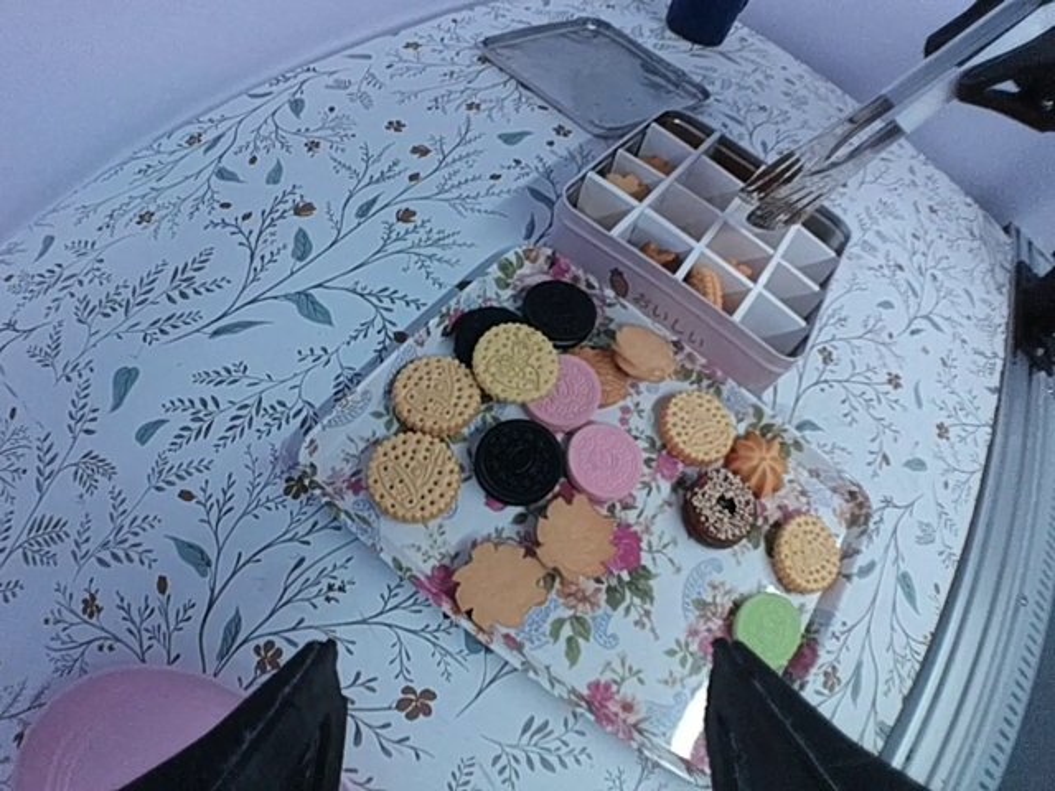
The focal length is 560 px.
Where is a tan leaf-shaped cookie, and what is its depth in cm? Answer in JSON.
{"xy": [577, 547], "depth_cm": 27.0}
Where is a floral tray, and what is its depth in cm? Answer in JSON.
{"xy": [617, 646], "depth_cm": 26.4}
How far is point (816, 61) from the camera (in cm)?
66.5
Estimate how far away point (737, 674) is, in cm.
7.9
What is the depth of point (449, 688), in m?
0.245
